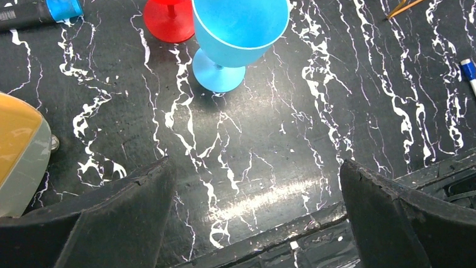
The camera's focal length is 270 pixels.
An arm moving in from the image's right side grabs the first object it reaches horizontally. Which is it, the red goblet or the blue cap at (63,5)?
the red goblet

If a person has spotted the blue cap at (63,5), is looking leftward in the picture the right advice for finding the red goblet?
no

